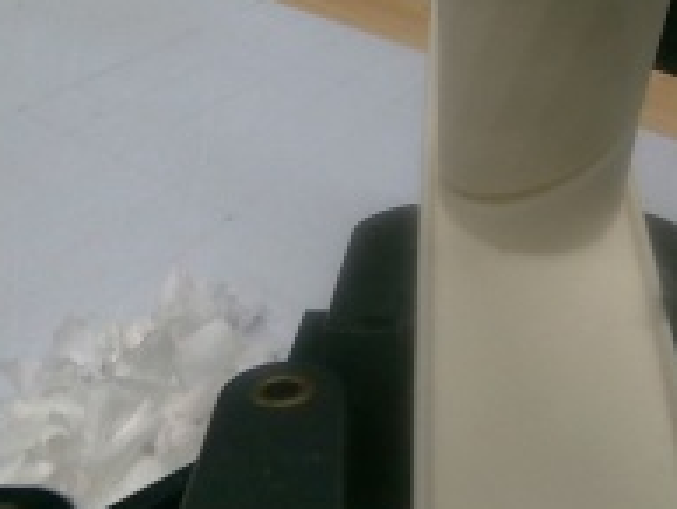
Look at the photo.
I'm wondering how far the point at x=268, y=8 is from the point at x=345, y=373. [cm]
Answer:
Best guess: 36.2 cm.
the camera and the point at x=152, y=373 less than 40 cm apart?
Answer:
yes
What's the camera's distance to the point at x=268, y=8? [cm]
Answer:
It's about 41.1 cm away.
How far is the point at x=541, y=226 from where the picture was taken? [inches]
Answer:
Roughly 3.6 in.
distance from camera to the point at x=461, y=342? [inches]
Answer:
I'd estimate 3.2 in.
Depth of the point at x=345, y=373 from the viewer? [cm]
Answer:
8.1 cm.
